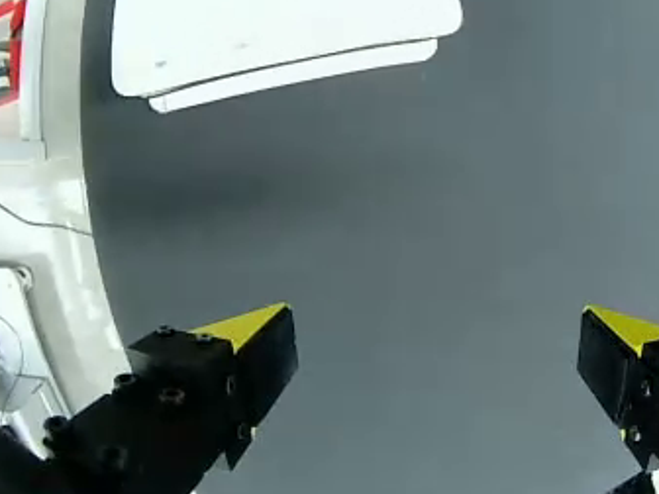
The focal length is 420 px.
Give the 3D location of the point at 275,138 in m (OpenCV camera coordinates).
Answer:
(-0.037, -0.069, 0.265)

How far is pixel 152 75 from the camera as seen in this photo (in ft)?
0.64

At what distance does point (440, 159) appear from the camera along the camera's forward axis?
27.0cm

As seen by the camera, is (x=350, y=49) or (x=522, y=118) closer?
(x=350, y=49)

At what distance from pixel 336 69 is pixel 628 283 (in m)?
0.30

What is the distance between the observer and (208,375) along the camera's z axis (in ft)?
0.26

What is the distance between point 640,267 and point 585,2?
241 millimetres

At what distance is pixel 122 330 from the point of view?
29.3cm

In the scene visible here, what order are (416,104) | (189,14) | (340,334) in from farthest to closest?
(340,334)
(416,104)
(189,14)

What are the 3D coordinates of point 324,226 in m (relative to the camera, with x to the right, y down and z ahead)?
(-0.003, -0.014, 0.278)

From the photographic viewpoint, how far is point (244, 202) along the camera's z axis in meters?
0.27

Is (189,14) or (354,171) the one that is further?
(354,171)

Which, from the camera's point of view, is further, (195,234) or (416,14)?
(195,234)

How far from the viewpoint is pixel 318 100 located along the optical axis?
26.0 cm

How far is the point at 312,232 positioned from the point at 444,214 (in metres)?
0.09

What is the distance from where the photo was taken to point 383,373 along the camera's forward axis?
30.4 centimetres

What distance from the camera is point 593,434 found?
33.6cm

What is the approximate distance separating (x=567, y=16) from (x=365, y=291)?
10.35 inches

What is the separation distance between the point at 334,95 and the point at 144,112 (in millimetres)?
135

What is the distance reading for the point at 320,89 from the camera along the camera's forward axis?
259 mm

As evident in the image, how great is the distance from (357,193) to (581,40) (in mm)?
215

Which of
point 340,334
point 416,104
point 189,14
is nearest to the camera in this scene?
point 189,14

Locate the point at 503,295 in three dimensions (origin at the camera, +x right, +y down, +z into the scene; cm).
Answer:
(12.8, 3.9, 29.4)
